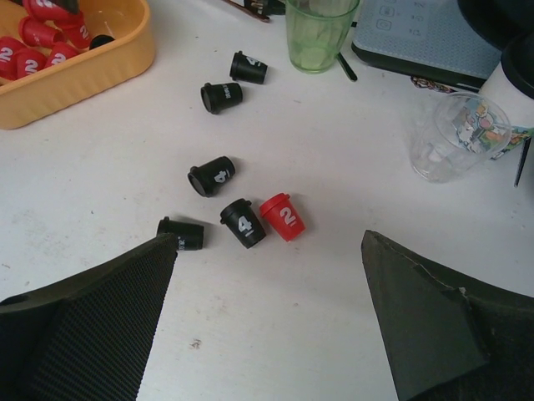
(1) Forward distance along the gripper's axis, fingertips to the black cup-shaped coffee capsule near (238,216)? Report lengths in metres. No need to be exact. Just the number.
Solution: 0.11
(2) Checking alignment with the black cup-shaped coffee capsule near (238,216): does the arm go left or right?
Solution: left
